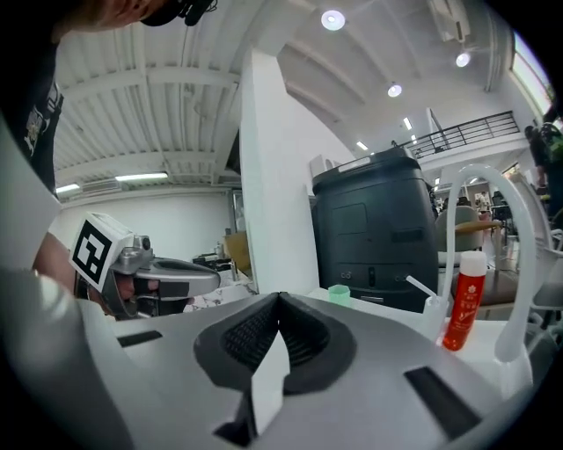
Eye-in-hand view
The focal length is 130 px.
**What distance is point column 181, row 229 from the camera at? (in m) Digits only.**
3.18

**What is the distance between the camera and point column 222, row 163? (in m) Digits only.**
2.51

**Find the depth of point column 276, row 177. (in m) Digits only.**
0.54

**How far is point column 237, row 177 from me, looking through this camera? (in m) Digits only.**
3.38

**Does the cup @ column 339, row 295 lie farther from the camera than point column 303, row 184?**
nope

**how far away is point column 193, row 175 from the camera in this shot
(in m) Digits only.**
2.97

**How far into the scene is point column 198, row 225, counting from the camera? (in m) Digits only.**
3.42

